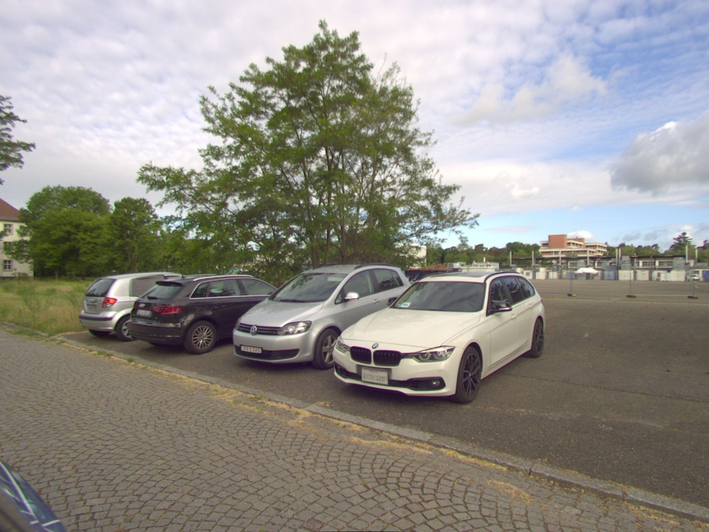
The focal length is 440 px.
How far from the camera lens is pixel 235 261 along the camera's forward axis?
1323cm

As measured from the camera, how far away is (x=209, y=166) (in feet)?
56.1

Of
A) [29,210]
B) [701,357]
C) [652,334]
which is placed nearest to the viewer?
[701,357]

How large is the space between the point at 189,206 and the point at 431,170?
1189 centimetres

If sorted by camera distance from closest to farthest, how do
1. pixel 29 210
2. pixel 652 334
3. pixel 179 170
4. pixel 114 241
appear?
pixel 652 334 < pixel 179 170 < pixel 114 241 < pixel 29 210

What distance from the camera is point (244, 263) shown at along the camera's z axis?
13397 millimetres

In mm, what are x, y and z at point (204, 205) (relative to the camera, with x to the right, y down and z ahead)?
(-5077, -1997, 15111)

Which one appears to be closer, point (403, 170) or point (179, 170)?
point (179, 170)

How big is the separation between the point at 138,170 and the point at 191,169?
1.56 meters

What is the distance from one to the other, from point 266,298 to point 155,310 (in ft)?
7.02

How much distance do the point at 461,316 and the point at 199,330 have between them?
202 inches

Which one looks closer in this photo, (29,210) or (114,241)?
(114,241)

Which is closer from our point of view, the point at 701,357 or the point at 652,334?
the point at 701,357

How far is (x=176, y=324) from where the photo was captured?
8044mm

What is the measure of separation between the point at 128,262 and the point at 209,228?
5413cm

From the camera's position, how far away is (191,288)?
8.38 meters

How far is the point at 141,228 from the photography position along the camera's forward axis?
59.7 metres

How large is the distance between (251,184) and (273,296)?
743 centimetres

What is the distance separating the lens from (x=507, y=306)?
5.83 meters

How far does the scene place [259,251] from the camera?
14059mm

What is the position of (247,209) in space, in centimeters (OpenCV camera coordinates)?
(-425, -221, 1770)

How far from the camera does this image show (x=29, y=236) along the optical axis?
81.2m

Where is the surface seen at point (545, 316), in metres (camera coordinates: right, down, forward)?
(3.32, 0.86, 7.59)
